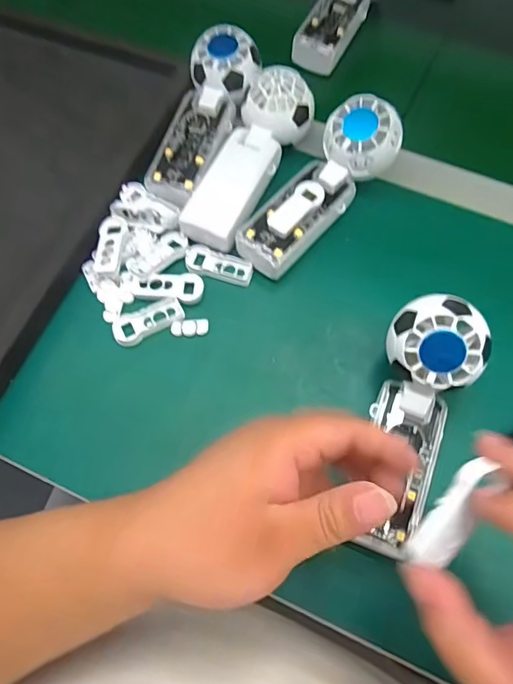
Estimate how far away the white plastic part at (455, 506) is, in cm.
21.1
